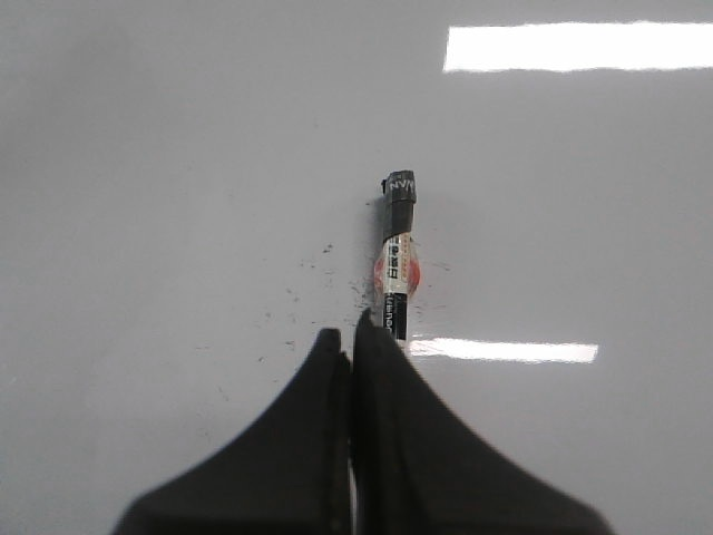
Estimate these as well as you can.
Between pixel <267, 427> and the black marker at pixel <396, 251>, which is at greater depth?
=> The black marker at pixel <396, 251>.
